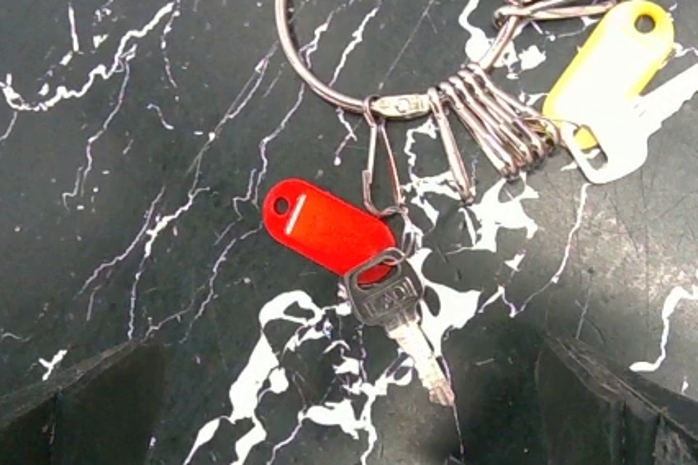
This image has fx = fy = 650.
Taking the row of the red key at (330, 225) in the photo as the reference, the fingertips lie below it.
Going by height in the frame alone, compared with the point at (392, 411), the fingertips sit higher.
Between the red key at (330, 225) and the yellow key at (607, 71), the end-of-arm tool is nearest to the red key.
